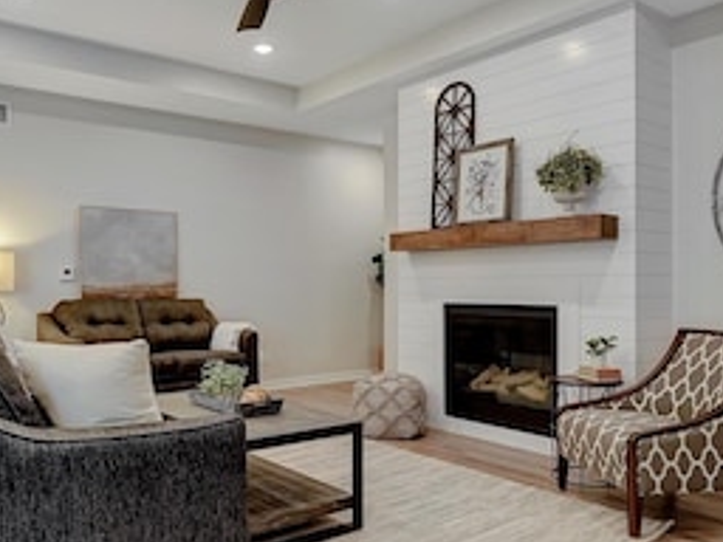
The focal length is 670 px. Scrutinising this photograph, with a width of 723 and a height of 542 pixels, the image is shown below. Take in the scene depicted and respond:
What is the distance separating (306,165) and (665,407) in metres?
4.78

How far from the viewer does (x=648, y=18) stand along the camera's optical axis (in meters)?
4.21

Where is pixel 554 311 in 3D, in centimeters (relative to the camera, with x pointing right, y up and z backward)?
(121, -29, -441)

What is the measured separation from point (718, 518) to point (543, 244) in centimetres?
190

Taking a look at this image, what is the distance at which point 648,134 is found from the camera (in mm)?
4155

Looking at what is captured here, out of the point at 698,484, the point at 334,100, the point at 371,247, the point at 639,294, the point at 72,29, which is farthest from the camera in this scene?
the point at 371,247

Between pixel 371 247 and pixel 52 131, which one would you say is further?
pixel 371 247

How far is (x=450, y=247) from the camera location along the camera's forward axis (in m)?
4.86

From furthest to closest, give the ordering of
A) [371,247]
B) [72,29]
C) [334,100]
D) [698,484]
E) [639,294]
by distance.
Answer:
[371,247] > [334,100] > [72,29] > [639,294] > [698,484]

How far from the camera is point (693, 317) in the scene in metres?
4.22

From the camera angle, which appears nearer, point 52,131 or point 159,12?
point 159,12

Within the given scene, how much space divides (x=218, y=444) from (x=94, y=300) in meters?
4.20

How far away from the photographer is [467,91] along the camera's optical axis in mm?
4991

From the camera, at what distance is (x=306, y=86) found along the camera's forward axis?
6.31 m

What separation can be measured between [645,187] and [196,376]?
3.59 metres

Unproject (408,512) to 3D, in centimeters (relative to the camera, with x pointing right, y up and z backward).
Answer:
(20, -115, -310)

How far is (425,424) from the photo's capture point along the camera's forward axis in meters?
4.93

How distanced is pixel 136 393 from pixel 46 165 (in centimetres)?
415

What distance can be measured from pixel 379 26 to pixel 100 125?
8.73 ft

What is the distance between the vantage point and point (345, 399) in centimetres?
617

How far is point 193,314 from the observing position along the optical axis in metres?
6.01

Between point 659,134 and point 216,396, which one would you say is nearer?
point 216,396

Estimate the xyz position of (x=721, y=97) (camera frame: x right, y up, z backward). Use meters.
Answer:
(2.06, 0.98, -4.16)
